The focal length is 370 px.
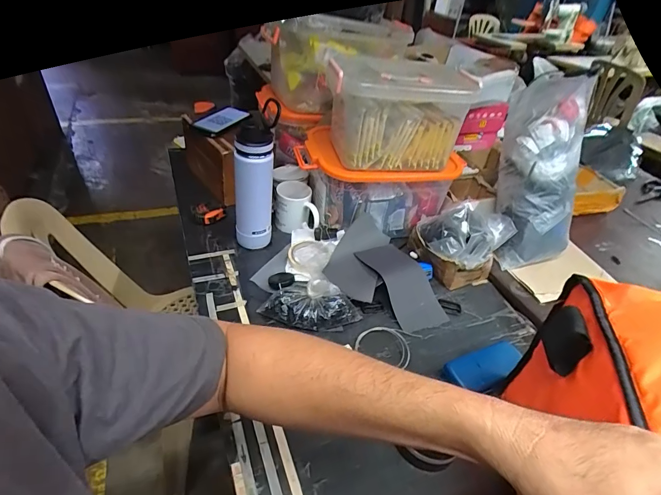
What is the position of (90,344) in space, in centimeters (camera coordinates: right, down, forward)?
(-15.3, 6.2, 23.7)

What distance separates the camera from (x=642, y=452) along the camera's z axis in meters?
0.20

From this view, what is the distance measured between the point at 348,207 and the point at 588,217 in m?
0.72

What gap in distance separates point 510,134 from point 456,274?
0.38 m

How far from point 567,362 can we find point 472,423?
0.721 ft

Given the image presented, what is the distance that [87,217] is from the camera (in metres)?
2.15

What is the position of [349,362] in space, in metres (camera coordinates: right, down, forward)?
(0.016, 0.094, 0.305)

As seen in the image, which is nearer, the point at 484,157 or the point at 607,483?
the point at 607,483

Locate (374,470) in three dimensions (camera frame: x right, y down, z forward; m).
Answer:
(0.059, 0.299, 0.499)

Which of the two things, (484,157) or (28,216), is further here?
(484,157)

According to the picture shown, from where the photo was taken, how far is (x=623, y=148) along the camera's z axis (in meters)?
1.24

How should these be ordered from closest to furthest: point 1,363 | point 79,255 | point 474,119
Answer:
point 1,363 → point 79,255 → point 474,119

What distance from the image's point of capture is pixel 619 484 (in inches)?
7.81

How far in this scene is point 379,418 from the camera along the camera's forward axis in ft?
0.92

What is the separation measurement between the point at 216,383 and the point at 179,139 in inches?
47.72

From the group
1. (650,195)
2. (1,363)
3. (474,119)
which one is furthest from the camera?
(650,195)

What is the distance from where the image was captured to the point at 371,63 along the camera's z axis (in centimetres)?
76.2

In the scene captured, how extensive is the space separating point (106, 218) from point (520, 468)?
7.916ft

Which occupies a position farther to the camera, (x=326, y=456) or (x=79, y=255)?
(x=79, y=255)

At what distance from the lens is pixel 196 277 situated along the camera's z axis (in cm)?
73.1

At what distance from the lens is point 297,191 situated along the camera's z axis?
0.85 m

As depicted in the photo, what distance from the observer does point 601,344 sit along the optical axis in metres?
0.36

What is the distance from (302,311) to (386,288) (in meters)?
0.17
